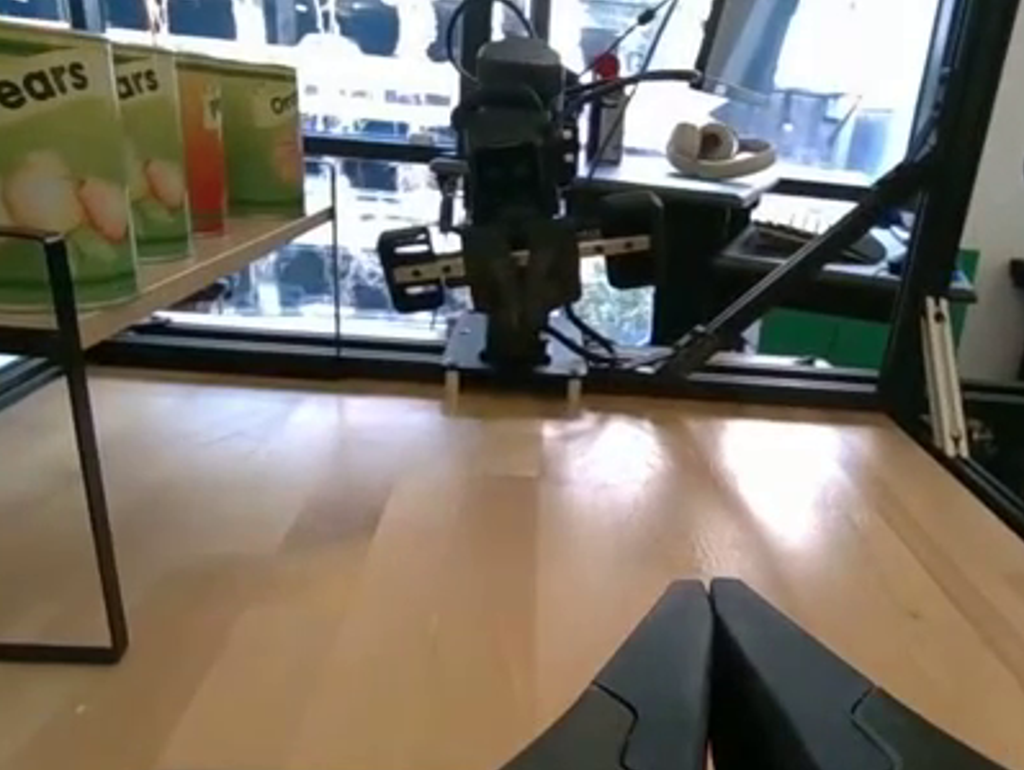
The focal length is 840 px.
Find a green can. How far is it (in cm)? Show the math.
Position in the image: (147, 83)
Endpoints: (144, 47), (163, 257)
Size in the image = sqrt((163 - 144)^2 + (257 - 47)^2) = 211 px
Actual size ≈ 9.6 cm
Depth = focal length * actual size / size in the image = 840 * 9.6 / 211 = 38.2 cm
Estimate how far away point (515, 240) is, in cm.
53.9
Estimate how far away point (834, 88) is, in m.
3.042
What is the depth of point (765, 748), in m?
0.075
